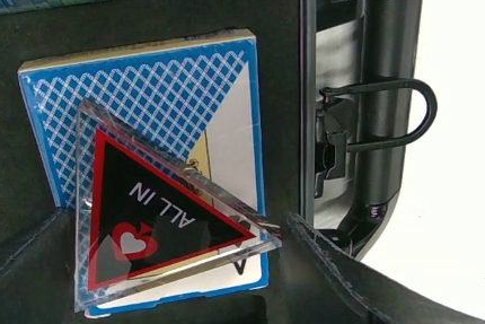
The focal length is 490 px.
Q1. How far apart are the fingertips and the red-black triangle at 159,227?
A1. 6 millimeters

